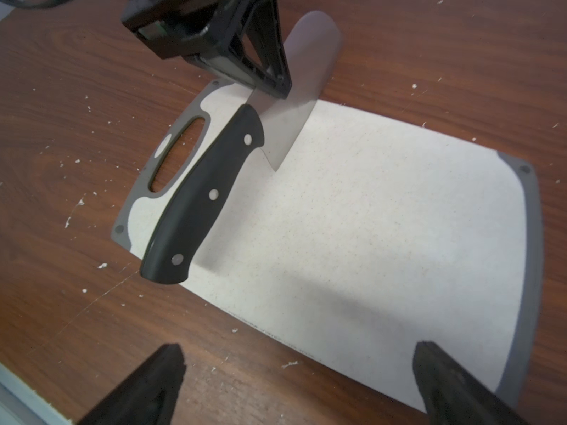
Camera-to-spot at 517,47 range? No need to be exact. roughly 26 centimetres
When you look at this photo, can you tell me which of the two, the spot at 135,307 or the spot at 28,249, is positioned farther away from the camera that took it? the spot at 28,249
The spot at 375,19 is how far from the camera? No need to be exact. roughly 31 centimetres
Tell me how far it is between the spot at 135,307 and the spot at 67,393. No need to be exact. roughly 7 centimetres
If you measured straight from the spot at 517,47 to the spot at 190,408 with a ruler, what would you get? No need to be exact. roughly 46 centimetres
